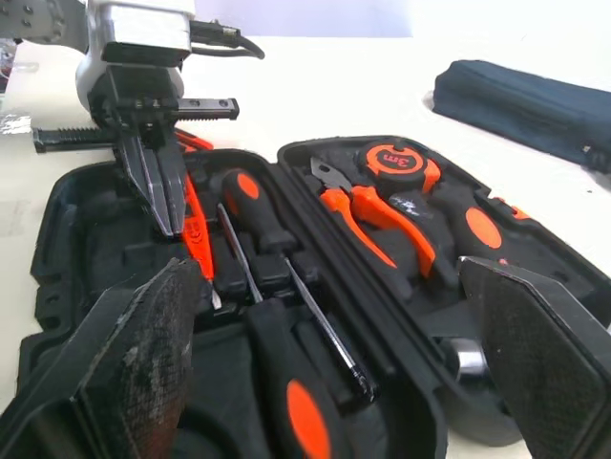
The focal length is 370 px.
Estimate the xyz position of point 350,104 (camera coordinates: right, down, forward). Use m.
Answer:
(0.056, -0.161, 0.475)

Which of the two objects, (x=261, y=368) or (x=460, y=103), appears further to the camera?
(x=460, y=103)

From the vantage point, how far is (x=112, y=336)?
0.060 meters

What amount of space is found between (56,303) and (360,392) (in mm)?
140

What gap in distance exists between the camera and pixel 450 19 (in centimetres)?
80.7

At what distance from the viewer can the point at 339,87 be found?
20.29 inches

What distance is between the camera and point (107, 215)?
24.0 cm

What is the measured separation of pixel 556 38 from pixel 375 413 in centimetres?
77.3

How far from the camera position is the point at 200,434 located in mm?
143

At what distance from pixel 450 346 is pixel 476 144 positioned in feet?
1.140

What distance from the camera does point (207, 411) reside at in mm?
144

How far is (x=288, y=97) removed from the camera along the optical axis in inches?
18.22

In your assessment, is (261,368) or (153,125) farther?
(153,125)

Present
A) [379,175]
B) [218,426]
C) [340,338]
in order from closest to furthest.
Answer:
[218,426] < [340,338] < [379,175]

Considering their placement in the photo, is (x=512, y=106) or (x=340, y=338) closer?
(x=340, y=338)

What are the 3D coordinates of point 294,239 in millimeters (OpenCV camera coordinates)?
(-7, 5, 221)

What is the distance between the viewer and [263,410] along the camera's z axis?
0.147m

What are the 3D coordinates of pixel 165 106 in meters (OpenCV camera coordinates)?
(-0.081, -0.072, 0.215)

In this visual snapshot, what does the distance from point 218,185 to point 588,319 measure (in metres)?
0.240

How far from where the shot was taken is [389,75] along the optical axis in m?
0.595

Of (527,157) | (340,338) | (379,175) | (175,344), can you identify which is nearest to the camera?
(175,344)

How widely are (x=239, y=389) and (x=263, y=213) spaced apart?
113 mm
